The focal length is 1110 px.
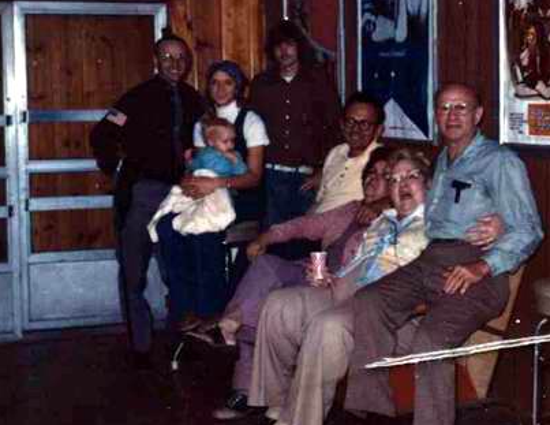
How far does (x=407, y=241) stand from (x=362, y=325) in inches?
19.2

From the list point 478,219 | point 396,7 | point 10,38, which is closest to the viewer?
point 478,219

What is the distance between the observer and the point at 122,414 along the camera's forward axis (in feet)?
17.2

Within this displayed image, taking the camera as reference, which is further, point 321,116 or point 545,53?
point 321,116

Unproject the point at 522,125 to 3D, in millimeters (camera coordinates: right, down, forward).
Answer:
(1095, -388, 4918)

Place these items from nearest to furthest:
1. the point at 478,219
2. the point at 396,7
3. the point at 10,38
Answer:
the point at 478,219, the point at 396,7, the point at 10,38

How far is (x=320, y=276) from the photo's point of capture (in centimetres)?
483

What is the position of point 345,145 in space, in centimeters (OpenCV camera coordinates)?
(36, -34, 555)

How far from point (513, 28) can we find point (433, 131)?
801 millimetres

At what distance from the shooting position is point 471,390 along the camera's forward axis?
435 centimetres

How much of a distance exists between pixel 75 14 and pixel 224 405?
2956 millimetres

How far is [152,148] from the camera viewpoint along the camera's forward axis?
6.06 meters

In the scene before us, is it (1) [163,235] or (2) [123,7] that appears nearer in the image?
(1) [163,235]

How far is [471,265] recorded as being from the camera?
4.25 m

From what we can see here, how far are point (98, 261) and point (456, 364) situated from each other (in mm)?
3366

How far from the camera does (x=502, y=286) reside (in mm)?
4322

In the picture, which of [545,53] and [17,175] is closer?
[545,53]

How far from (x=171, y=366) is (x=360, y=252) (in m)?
1.77

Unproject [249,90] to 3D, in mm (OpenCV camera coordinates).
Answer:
(-156, -730, 6635)

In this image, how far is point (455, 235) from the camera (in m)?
4.49

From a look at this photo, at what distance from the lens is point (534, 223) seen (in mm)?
4312

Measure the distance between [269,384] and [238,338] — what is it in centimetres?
41

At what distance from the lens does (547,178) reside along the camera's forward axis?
4813mm
